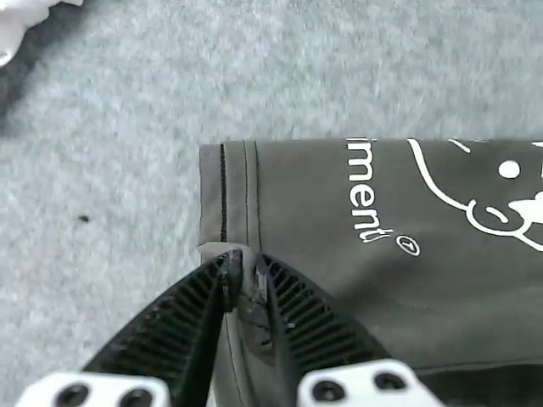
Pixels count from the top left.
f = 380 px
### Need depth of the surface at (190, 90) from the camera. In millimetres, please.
Approximately 228 millimetres.

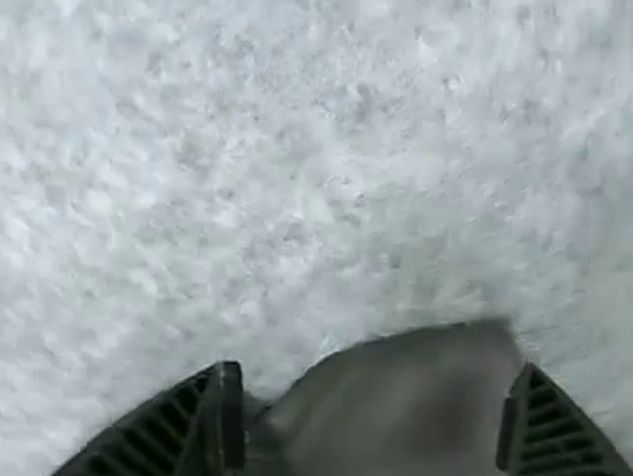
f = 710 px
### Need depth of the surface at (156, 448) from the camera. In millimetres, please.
Approximately 104 millimetres.

